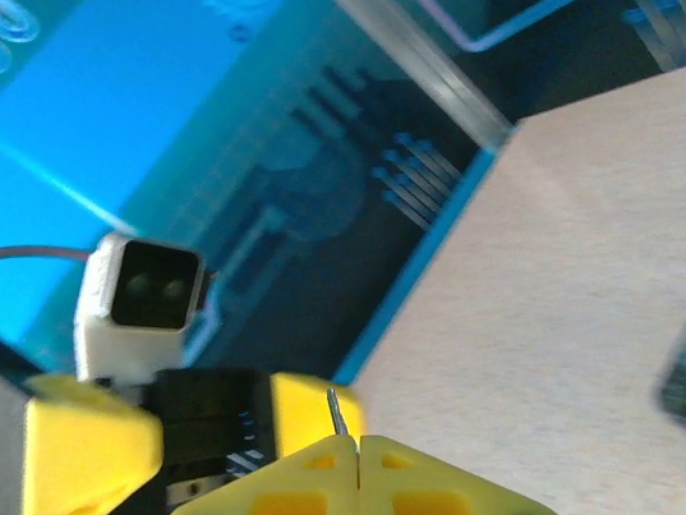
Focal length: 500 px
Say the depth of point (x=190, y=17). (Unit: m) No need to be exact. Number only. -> 0.73
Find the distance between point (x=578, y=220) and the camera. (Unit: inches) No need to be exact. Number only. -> 22
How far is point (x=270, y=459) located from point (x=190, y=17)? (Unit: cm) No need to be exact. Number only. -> 68
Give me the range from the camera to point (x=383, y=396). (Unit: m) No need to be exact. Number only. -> 0.65
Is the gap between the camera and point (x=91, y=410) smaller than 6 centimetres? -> no
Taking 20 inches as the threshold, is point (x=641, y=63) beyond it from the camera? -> yes
